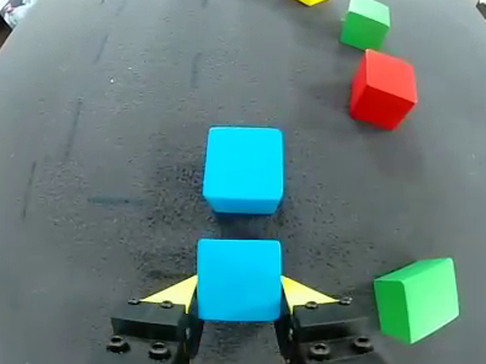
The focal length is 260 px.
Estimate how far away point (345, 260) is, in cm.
11.4
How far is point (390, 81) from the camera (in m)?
0.111
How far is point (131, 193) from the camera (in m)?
0.130
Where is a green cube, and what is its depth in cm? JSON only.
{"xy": [367, 21], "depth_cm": 13.1}
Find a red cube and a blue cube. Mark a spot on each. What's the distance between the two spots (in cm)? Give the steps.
Red cube: at (383, 84), depth ≈ 11.0 cm
Blue cube: at (239, 271), depth ≈ 8.8 cm
Difference in the image plane ≈ 10.9 cm
Depth difference = 11.0 - 8.8 = 2.2 cm
Straight-line distance = √(difference in the image plane² + depth difference²) = √(10.9² + 2.2²) = 11.1 cm
